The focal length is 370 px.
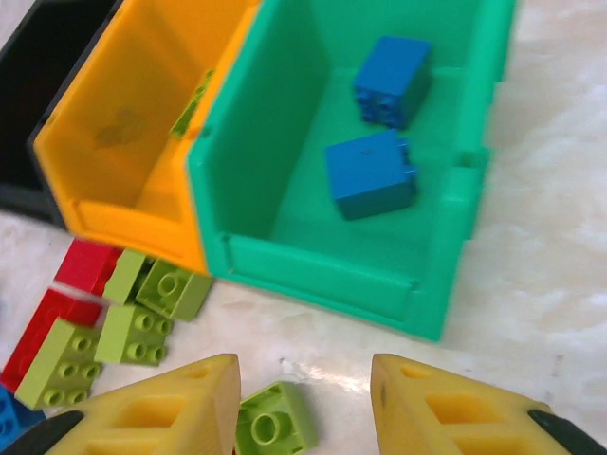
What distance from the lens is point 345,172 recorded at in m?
0.191

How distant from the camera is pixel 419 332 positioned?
0.154m

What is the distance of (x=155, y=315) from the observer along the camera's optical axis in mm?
220

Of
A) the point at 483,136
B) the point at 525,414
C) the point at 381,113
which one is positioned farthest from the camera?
the point at 381,113

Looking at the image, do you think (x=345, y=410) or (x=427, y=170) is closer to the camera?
(x=345, y=410)

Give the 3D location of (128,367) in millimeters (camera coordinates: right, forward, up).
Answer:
(-111, 234, -86)

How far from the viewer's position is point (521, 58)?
223 mm

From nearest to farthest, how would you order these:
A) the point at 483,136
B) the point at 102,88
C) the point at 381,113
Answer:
the point at 483,136 → the point at 381,113 → the point at 102,88

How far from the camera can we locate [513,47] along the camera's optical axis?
227 millimetres

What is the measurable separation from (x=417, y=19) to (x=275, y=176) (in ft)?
0.388

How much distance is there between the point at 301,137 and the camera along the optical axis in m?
0.241

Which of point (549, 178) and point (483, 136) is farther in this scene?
point (549, 178)

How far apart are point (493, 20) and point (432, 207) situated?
0.295ft

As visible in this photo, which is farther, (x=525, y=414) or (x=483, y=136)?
(x=483, y=136)

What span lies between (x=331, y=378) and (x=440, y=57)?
19.7 centimetres

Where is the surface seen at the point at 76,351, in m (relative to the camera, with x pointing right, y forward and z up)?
(-0.137, 0.223, -0.072)

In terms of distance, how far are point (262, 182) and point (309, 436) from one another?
131 millimetres

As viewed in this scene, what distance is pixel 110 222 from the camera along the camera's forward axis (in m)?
0.230

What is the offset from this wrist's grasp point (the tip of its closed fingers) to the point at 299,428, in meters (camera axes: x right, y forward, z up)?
(-0.003, 0.069, -0.051)

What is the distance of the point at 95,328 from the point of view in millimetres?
251

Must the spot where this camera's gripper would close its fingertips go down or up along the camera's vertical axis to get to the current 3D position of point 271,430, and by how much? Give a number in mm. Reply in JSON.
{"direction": "down", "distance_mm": 58}

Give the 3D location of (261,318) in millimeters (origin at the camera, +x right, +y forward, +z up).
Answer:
(-24, 215, -50)

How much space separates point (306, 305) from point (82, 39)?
12.41 inches

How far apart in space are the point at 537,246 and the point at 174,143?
0.255 meters

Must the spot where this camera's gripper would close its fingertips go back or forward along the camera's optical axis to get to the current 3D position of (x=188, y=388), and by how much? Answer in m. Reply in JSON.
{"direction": "back", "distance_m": 0.021}

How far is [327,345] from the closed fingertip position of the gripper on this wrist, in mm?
107

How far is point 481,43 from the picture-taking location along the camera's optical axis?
142 millimetres
